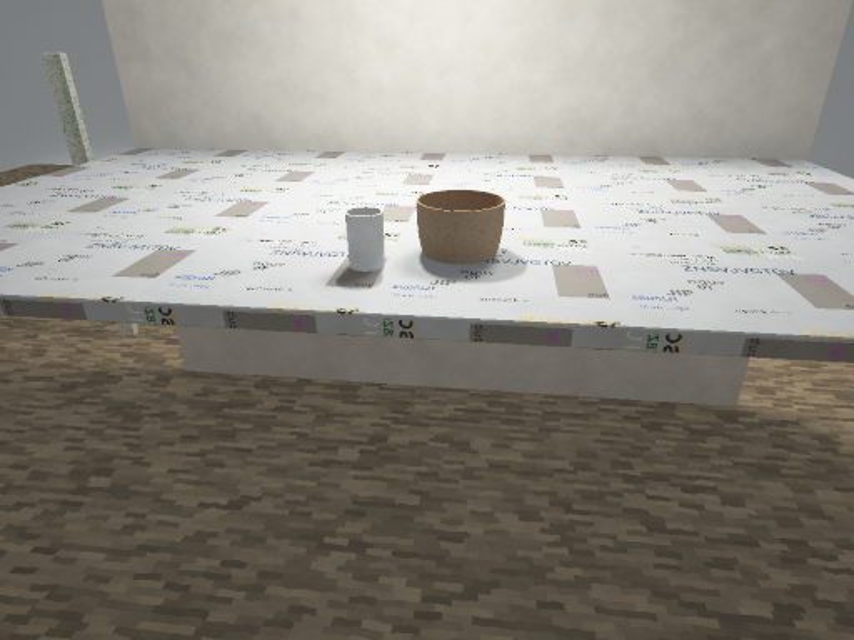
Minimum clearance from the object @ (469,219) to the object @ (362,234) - 5.4cm
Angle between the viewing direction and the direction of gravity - 64°
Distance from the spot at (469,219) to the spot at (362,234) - 14.2cm
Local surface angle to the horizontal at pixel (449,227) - 88°
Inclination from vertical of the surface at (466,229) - 2°
